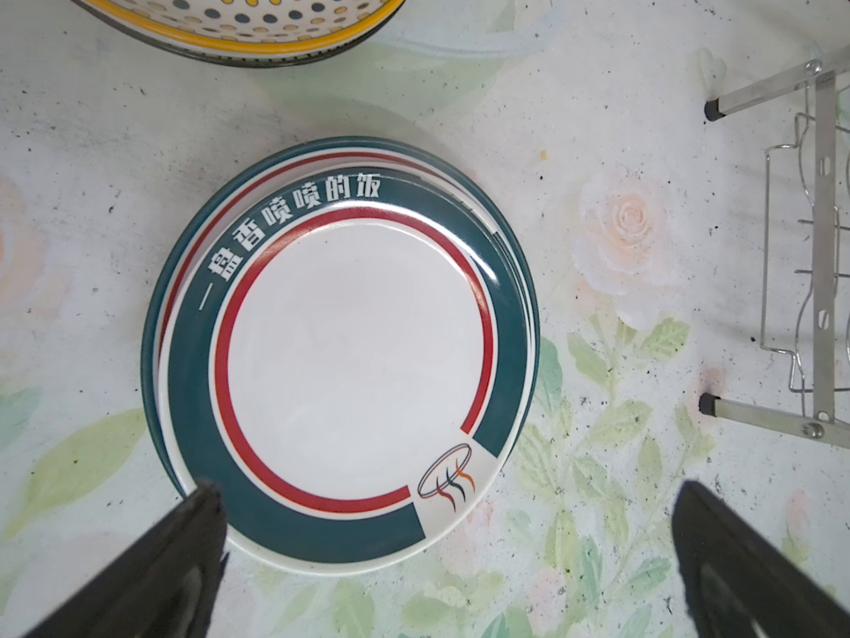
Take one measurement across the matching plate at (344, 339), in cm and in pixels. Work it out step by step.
True size ~ 19.3 cm
Opposite edges: (197, 214), (487, 488)
Size in the image = sqrt((487 - 197)**2 + (488 - 214)**2) = 399 px
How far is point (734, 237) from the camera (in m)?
0.392
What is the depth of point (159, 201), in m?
0.224
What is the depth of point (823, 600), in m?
0.065
